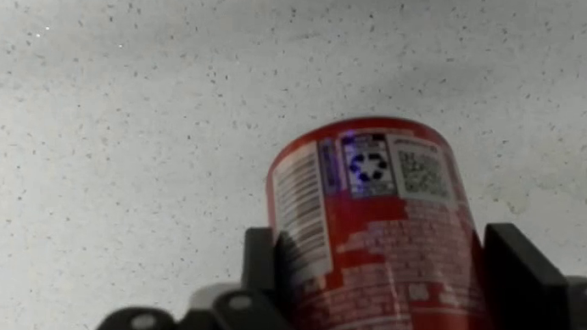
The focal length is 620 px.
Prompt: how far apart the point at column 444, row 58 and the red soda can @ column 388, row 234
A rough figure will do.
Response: 26 cm.

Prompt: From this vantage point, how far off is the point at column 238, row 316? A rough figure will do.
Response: 12 cm.

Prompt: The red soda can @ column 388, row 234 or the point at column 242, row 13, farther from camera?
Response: The point at column 242, row 13.

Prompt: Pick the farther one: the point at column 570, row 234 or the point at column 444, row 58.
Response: The point at column 570, row 234.

